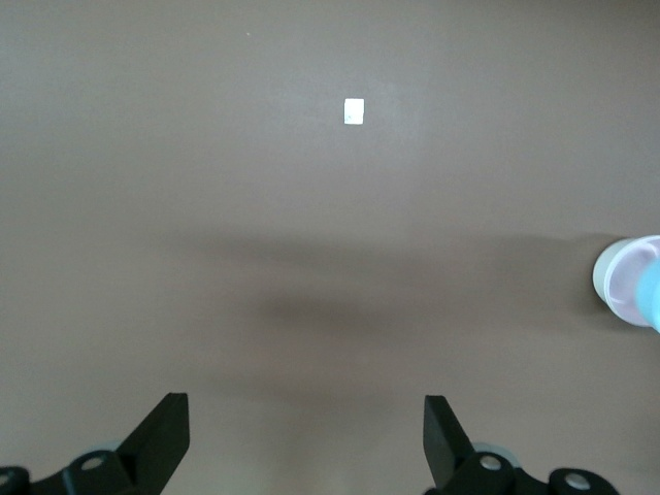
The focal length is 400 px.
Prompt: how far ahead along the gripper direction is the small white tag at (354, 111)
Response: approximately 14.6 in

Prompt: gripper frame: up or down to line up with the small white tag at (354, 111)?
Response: up

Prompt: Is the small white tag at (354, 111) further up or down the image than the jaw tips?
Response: up

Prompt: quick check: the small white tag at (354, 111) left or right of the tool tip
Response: right

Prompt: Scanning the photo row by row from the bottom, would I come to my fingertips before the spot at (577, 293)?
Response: yes

